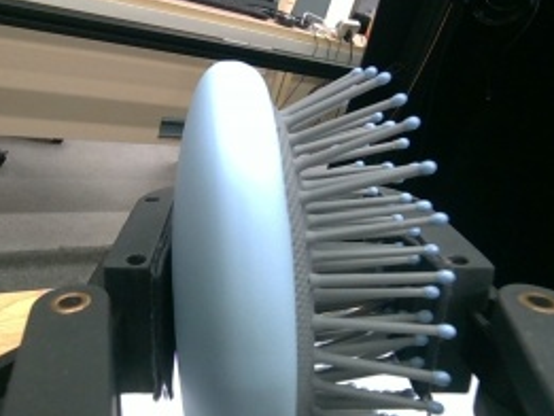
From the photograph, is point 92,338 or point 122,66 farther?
point 122,66

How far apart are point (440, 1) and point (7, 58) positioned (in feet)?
3.60

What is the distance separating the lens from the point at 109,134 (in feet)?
4.23

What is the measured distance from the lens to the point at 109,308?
0.07 meters

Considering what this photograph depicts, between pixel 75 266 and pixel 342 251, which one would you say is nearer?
pixel 342 251

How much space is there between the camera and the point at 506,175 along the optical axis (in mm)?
1330

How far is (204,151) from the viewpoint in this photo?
0.242 ft

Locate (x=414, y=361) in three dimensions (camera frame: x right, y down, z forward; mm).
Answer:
(24, 27, 86)

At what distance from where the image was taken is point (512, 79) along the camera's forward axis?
4.279 ft

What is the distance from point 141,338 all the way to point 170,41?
0.93 metres

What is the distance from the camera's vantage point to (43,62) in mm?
1086

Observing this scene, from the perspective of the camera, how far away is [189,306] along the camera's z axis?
0.07m

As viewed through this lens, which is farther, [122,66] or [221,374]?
[122,66]

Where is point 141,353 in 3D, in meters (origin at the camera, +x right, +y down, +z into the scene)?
(-0.024, 0.026, 0.080)

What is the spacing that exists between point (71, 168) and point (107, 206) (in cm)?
29.4

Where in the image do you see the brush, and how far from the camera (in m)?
[236, 262], 0.068 m

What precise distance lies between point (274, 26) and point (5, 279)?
3.442ft

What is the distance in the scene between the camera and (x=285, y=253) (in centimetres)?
7.0
